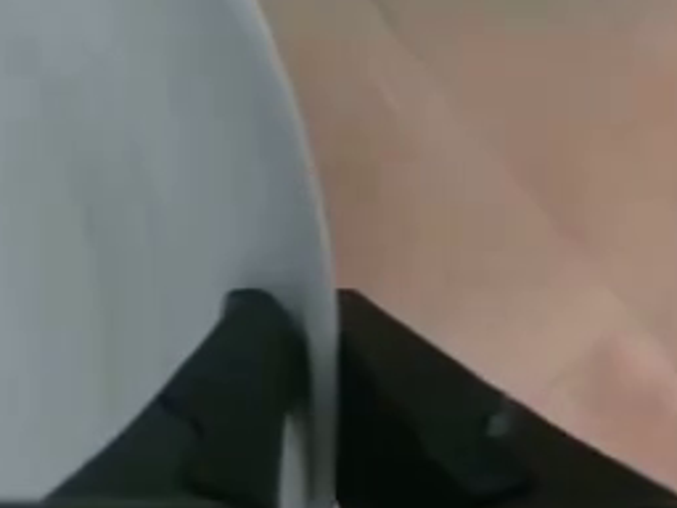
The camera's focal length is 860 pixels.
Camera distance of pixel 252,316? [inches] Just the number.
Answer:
3.8
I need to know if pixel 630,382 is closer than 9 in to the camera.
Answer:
Yes.
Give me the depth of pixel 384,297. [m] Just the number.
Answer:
0.148
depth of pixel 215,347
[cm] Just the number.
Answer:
8.7
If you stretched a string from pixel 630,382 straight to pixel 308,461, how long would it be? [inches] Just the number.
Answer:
3.2
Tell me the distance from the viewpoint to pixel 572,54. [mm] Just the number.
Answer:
143
